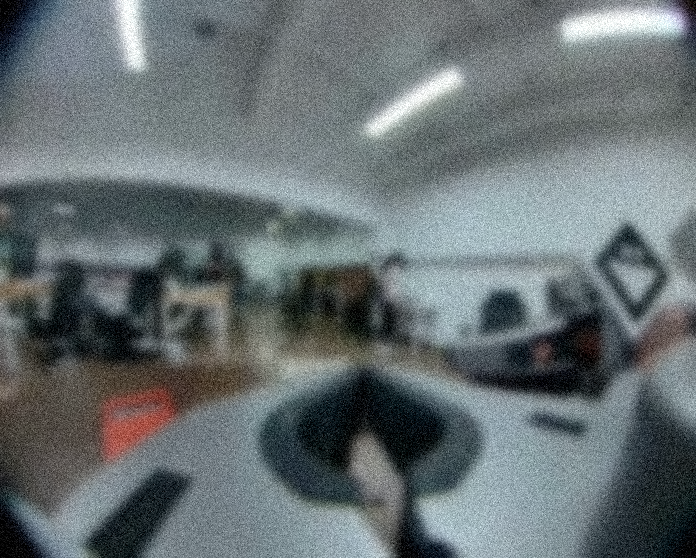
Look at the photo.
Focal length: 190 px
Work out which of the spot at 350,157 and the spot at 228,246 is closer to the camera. the spot at 350,157
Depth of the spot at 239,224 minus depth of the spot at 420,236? 8.2 feet
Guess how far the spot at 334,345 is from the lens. 9.1 feet
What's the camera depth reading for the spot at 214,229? 16.5 feet
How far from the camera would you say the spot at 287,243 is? 19.2 feet
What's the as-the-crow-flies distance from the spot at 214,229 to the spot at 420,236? 19.1 feet
